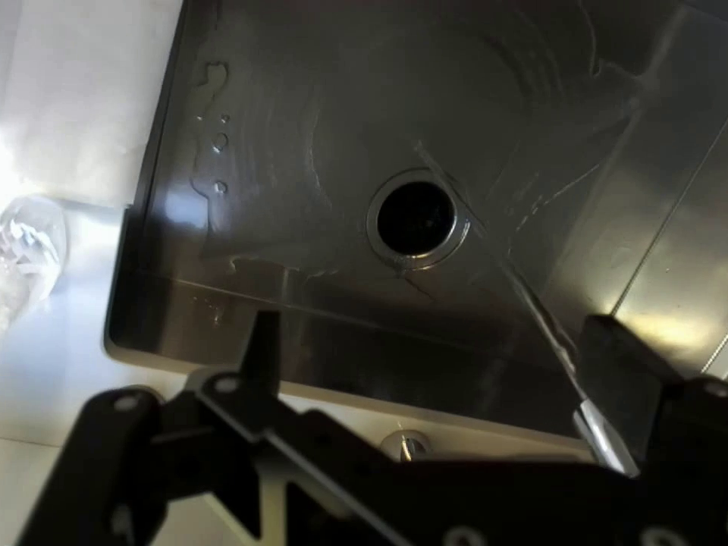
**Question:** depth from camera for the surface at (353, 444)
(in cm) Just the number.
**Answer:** 9.0

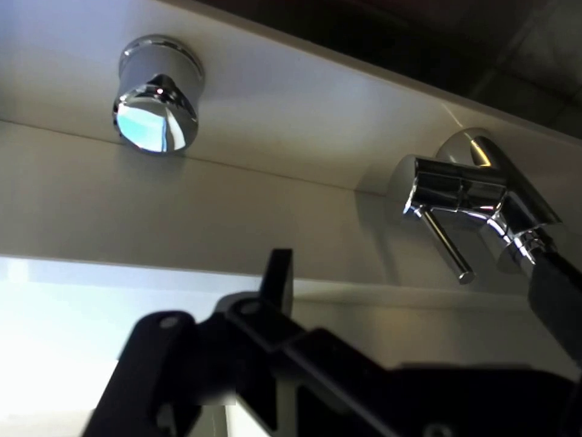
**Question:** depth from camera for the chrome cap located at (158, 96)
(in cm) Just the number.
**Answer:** 22.2

